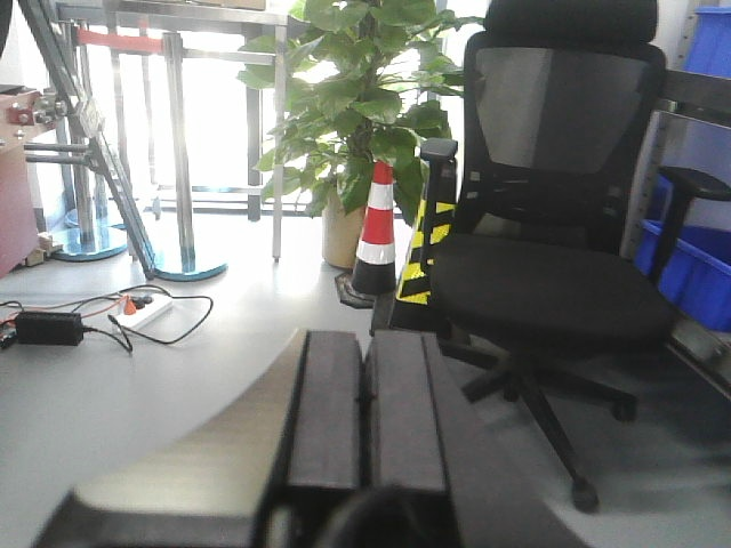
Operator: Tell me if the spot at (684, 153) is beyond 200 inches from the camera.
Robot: no
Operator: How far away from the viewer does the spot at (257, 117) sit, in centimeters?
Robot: 258.3 centimeters
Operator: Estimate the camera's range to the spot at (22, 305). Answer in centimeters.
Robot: 186.1 centimeters
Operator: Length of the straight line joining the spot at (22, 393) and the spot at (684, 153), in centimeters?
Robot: 191.8 centimeters
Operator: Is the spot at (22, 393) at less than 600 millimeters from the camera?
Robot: no
